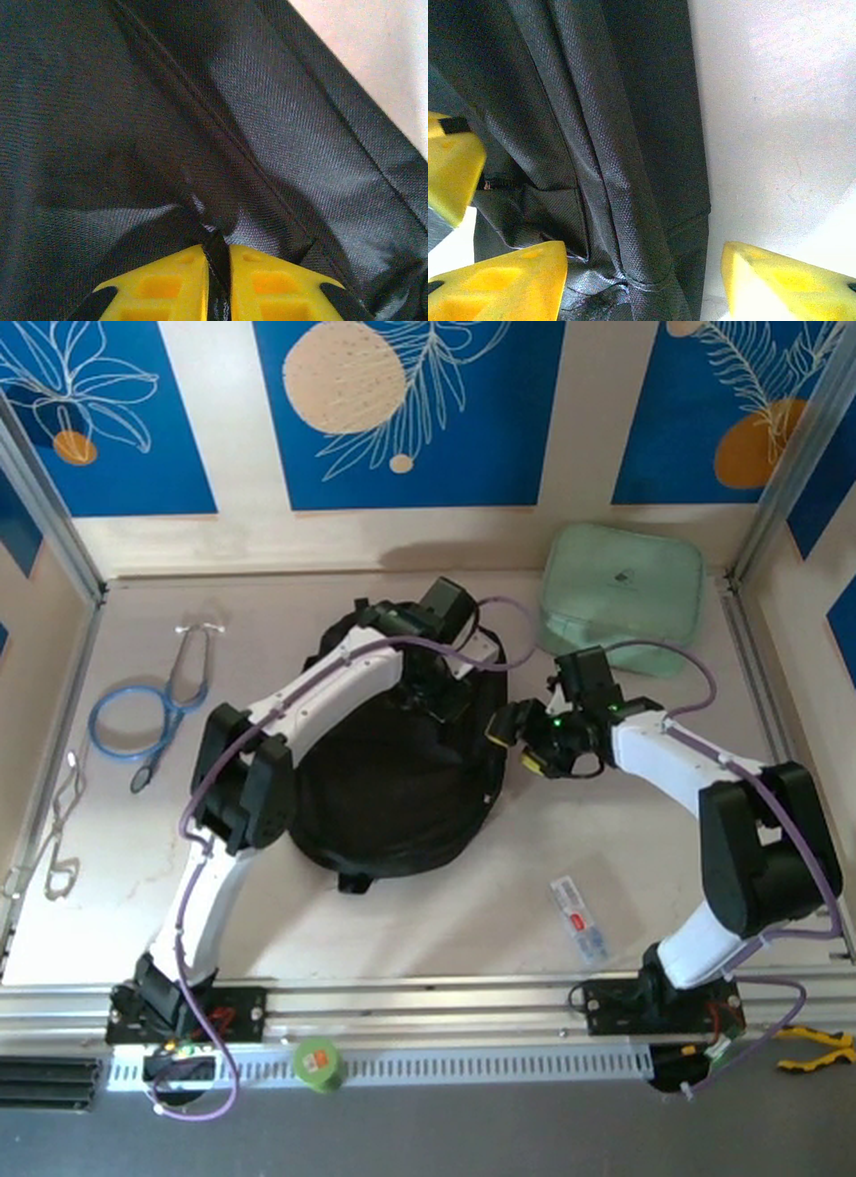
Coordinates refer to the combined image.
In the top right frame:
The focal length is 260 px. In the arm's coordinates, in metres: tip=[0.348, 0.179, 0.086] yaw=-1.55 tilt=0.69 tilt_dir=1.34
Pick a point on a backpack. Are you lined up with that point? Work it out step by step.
Backpack: pixel (628, 201)
Going straight down, the gripper lands at: (645, 253)
Offset right in the image ≈ -0.006 m
Offset up in the image ≈ 0.020 m
Image right, in the arm's axes = (cos(yaw), sin(yaw)) = (cos(-1.55), sin(-1.55)) = (0.021, -1.000)
Image up, in the arm's axes = (-sin(yaw), cos(yaw)) = (1.000, 0.021)
Move = offset right · image right + offset up · image up = -0.006 · (0.021, -1.000) + 0.020 · (1.000, 0.021) = (0.020, 0.006) m
Goal = tip + move = (0.348, 0.179) + (0.020, 0.006) = (0.368, 0.185) m
Distance to move = √(0.020² + 0.006²) = 0.021 m
Lined up (within 0.02 m)? 0.021 ≥ 0.02, so no
